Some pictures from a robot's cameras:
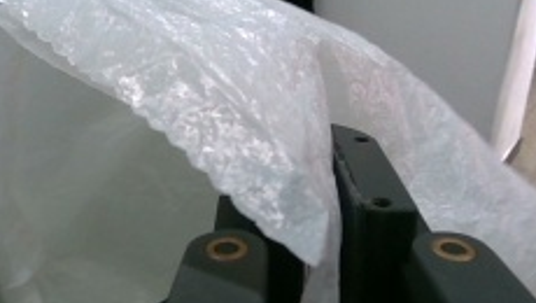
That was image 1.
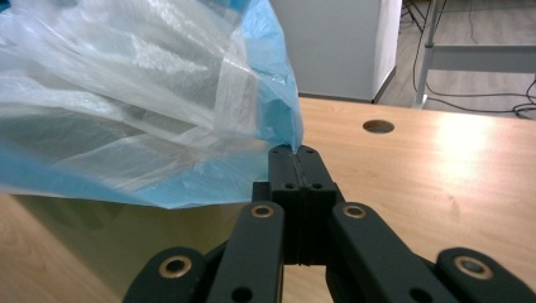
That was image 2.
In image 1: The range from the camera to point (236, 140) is 8 cm.
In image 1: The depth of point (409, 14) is 175 cm.
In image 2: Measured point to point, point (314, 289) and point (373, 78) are 170 cm apart.
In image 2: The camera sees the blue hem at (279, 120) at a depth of 13 cm.
